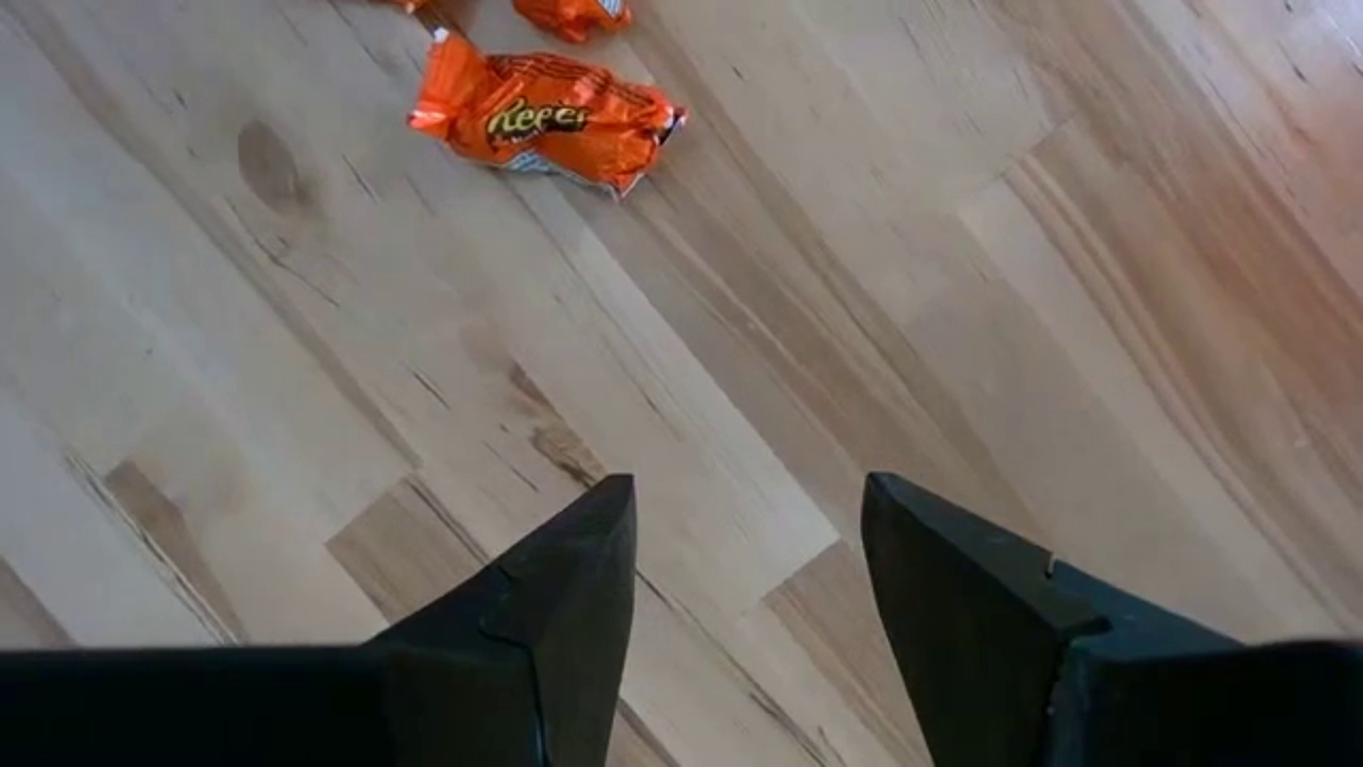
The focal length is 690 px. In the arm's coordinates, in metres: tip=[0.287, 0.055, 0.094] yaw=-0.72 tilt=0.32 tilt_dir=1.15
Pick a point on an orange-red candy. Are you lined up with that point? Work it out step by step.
Orange-red candy: at (537, 113)
Spot straight below the gripper: (762, 423)
Error right in the picture ≈ -0.063 m
Error up in the picture ≈ 0.088 m
Picture right, in the arm's axes = (cos(yaw), sin(yaw)) = (cos(-0.72), sin(-0.72)) = (0.752, -0.659)
Picture up, in the arm's axes = (-sin(yaw), cos(yaw)) = (0.659, 0.752)
Move = error right × picture right + error up × picture up = -0.063 × (0.752, -0.659) + 0.088 × (0.659, 0.752) = (0.011, 0.108) m
Target = tip + move = (0.287, 0.055) + (0.011, 0.108) = (0.298, 0.163) m
Length of the move = √(0.011² + 0.108²) = 0.109 m
Lined up (within 0.02 m)? 0.109 ≥ 0.02, so no
